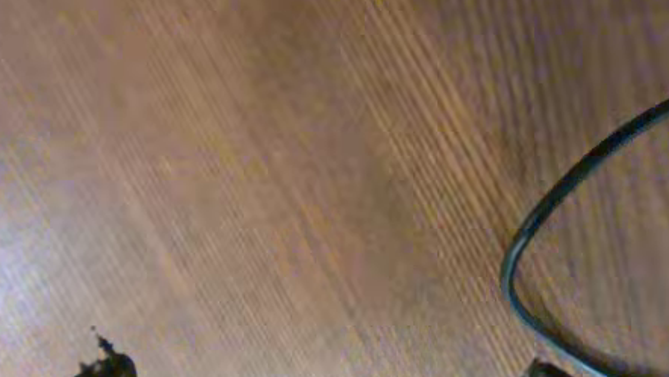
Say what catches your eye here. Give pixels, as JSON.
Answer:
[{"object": "cable bend", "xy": [510, 267]}]

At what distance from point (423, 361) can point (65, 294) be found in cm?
11.3

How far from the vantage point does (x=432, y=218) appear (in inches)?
5.28

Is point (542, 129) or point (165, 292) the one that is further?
point (165, 292)

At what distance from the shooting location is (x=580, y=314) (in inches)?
5.12

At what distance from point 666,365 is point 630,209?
4.4 centimetres

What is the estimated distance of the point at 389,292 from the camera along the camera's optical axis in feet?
0.453

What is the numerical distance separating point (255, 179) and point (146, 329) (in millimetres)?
60

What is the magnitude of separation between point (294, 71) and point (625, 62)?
85mm

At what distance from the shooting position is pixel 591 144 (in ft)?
0.412

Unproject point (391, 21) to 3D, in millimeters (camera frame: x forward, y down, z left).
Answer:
(131, -44, -15)

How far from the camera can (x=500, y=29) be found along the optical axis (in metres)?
0.127

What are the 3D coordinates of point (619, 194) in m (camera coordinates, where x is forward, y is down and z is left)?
(0.125, 0.002, -0.074)

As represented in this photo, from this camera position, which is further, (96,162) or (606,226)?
(96,162)

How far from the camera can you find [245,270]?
0.145 meters

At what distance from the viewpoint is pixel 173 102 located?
0.143 m

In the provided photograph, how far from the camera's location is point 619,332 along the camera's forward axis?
0.129 metres
